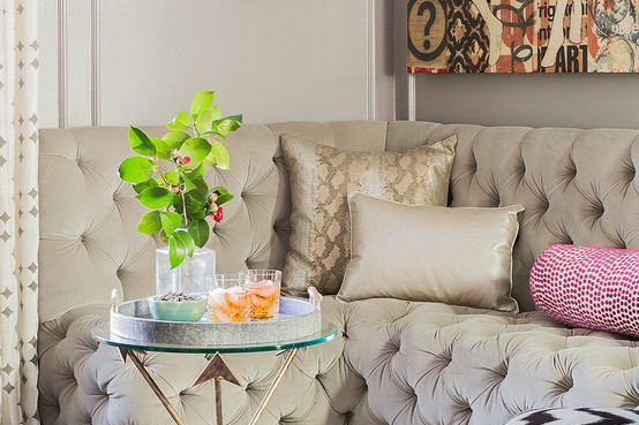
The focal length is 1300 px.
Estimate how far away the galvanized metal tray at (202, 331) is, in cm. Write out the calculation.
Endpoints: (109, 323), (321, 322)
Actual size ≈ 38.2 cm
Size in pixels = √((321 - 109)² + (323 - 322)²) = 212 px
Depth = focal length × actual size / size in pixels = 1300 × 38.2 / 212 = 234.2 cm
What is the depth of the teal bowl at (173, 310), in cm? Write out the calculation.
Endpoints: (149, 310), (206, 308)
Actual size ≈ 10.6 cm
Size in pixels = √((206 - 149)² + (310 - 308)²) = 57 px
Depth = focal length × actual size / size in pixels = 1300 × 10.6 / 57 = 241.8 cm
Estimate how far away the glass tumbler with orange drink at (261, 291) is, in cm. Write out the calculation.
Endpoints: (264, 269), (264, 319)
Actual size ≈ 9.4 cm
Size in pixels = 319 - 269 = 50 px
Depth = focal length × actual size / size in pixels = 1300 × 9.4 / 50 = 244.4 cm
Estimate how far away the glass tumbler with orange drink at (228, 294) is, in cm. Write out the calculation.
Endpoints: (228, 274), (228, 322)
Actual size ≈ 9.0 cm
Size in pixels = 322 - 274 = 48 px
Depth = focal length × actual size / size in pixels = 1300 × 9.0 / 48 = 243.8 cm
